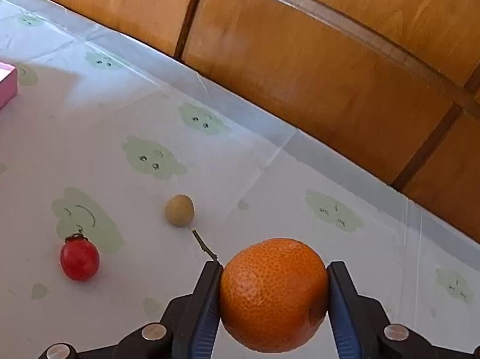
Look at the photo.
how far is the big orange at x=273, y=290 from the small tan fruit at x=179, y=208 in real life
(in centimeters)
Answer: 17.1
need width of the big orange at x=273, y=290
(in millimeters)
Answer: 36
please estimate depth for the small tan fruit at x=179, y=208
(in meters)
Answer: 0.249
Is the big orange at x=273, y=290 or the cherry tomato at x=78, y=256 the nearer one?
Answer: big orange
